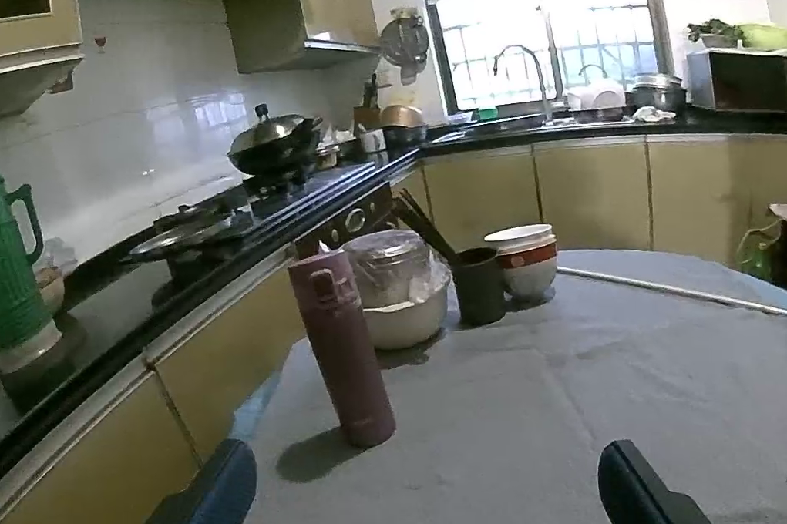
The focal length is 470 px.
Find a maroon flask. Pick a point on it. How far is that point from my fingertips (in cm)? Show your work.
Where the fingertips would meet: pixel (422, 439), depth ≈ 13.1 cm
Maroon flask: pixel (344, 358), depth ≈ 46.6 cm
Ahead = object depth − fingertip depth = 46.6 − 13.1 = 33.5 cm
Right of the fingertips ≈ -7.8 cm
Down from the fingertips ≈ 0.8 cm
Total distance = √(ahead² + right² + down²) = √(33.5² + (-7.8)² + 0.8²) = 34.4 cm
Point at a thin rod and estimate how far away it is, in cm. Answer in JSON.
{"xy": [680, 293], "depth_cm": 67.4}
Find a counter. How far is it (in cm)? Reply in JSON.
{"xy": [117, 312], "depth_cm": 63.2}
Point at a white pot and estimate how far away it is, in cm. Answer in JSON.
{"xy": [402, 312], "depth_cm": 64.2}
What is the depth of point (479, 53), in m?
2.065
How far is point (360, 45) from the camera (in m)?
1.782
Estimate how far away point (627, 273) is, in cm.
77.1
